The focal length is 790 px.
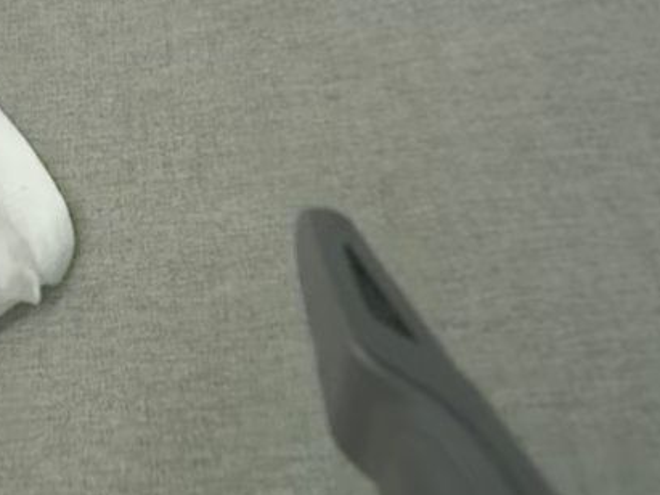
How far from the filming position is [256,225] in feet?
0.68

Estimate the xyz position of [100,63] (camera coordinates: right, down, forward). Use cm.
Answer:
(-6.9, -5.6, 22.8)

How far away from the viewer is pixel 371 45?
0.776 feet

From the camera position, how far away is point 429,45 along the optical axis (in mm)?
238

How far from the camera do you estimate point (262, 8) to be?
242 mm

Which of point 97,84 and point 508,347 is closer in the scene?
point 508,347

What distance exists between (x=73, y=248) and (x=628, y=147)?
0.481 ft

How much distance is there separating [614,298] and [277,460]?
0.09 metres

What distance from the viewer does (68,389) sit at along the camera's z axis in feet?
0.60

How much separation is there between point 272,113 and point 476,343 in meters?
0.08

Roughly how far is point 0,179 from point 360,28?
115 mm

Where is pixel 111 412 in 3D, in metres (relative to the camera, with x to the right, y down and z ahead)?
(-0.051, 0.039, 0.183)

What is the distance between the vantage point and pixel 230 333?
0.19 metres

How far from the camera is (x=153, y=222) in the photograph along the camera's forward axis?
0.672ft

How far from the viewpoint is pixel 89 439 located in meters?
0.18

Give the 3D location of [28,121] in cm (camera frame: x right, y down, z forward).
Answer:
(-8.8, -3.7, 21.7)

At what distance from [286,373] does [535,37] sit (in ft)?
0.41

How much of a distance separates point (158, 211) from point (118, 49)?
61mm

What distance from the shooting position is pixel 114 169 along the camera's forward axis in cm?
21.1
